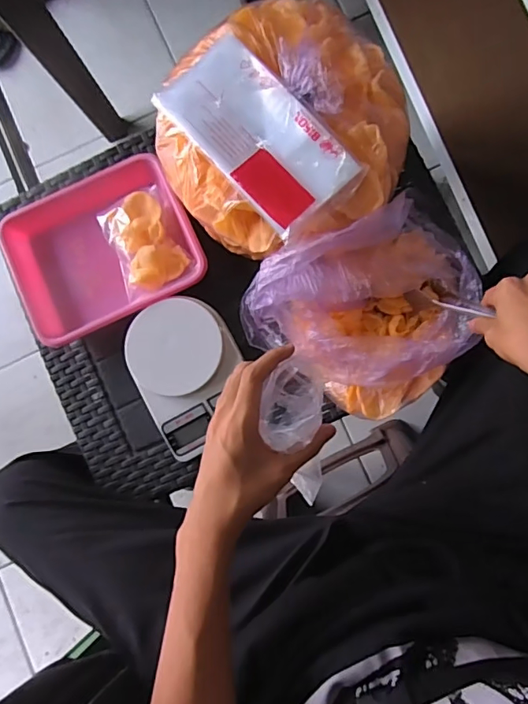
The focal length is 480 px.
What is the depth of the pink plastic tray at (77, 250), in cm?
60.5
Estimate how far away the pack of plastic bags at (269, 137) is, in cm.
48.7
